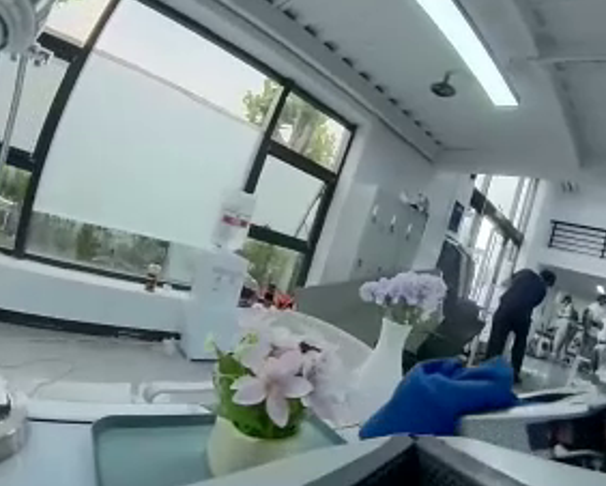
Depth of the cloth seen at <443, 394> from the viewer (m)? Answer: The cloth seen at <443, 394> sits about 0.211 m away.
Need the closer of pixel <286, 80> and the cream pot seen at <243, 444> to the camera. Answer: The cream pot seen at <243, 444> sits closer.
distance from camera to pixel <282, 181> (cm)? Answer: 354.5 cm.
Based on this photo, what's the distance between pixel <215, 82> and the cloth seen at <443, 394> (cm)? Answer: Somewhere around 334.8 cm.
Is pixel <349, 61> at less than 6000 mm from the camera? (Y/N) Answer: Y
